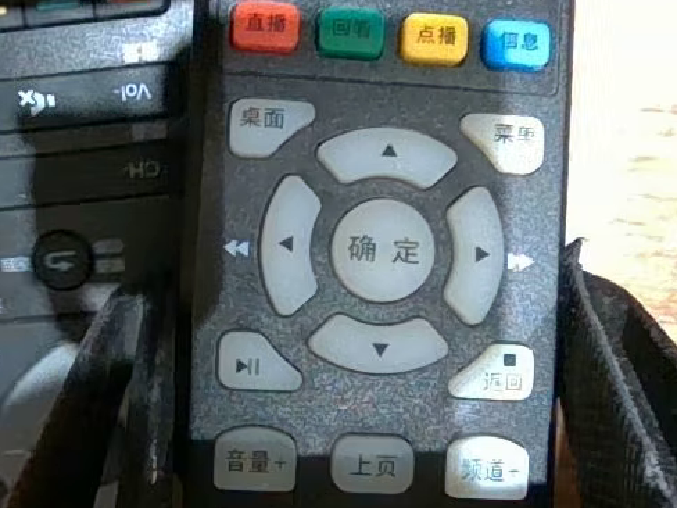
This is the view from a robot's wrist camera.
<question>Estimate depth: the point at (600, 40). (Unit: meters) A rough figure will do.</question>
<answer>0.15 meters</answer>
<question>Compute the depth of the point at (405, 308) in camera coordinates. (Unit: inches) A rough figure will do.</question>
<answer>4 inches</answer>
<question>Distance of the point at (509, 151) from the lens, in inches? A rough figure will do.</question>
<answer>4 inches</answer>
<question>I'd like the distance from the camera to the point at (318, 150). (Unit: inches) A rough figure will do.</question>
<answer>4 inches</answer>
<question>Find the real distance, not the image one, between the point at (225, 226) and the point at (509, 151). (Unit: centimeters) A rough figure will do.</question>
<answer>3 centimeters</answer>
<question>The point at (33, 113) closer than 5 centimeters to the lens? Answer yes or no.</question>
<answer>no</answer>
